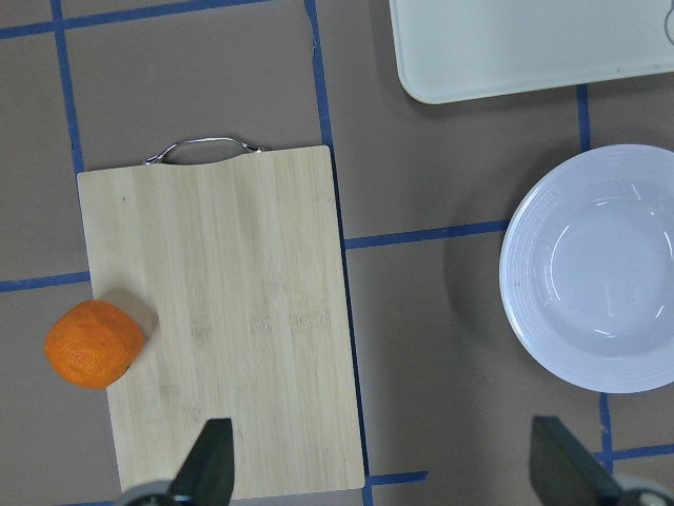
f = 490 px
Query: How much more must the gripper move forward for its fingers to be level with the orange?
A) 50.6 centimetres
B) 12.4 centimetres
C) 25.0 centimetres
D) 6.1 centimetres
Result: C
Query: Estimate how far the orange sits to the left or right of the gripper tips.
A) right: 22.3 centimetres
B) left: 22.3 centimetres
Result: B
